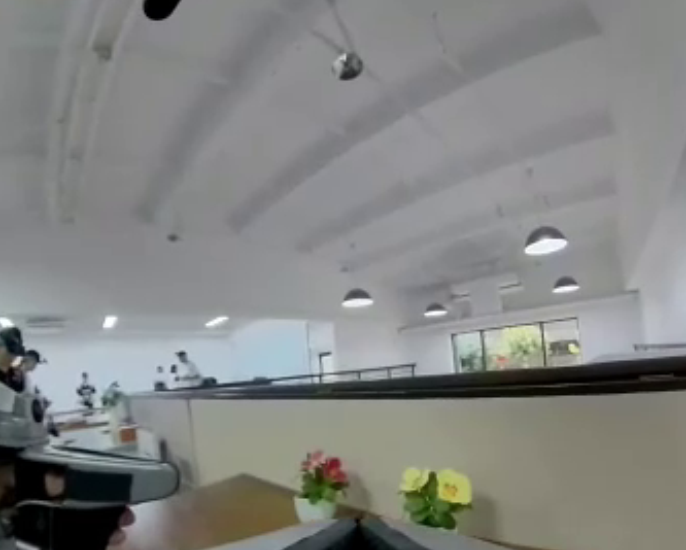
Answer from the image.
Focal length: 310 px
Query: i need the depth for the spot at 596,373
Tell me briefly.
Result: Its depth is about 0.36 meters.
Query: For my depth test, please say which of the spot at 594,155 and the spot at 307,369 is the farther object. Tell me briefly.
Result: Farther: the spot at 307,369
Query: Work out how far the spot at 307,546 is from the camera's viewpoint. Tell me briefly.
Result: 0.07 meters.
